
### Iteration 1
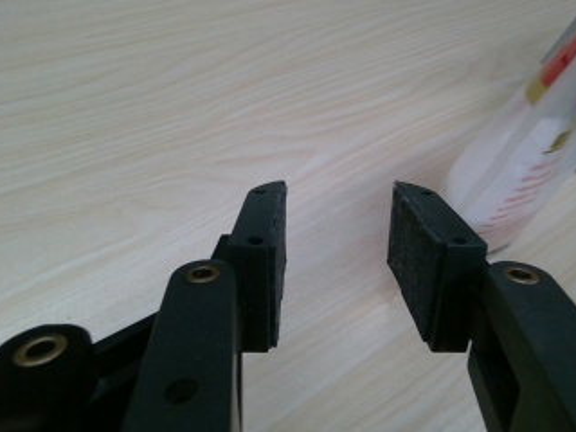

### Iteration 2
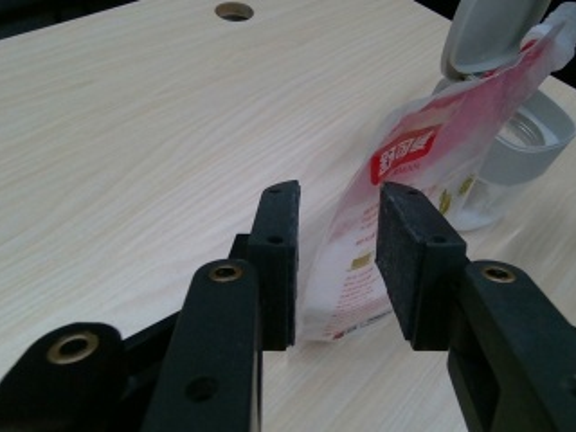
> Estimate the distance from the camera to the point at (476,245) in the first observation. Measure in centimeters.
Looks like 7.6 cm.
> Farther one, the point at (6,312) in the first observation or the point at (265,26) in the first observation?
The point at (265,26) in the first observation, I'd say.
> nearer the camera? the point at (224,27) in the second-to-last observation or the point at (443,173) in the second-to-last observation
Going with the point at (443,173) in the second-to-last observation.
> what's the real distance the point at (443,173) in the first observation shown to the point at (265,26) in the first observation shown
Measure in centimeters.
Estimated: 20.9 cm.
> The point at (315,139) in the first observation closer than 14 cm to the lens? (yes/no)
no
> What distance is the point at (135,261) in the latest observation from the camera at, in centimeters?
The point at (135,261) in the latest observation sits about 29.0 cm away.
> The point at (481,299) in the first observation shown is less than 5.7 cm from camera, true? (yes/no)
no
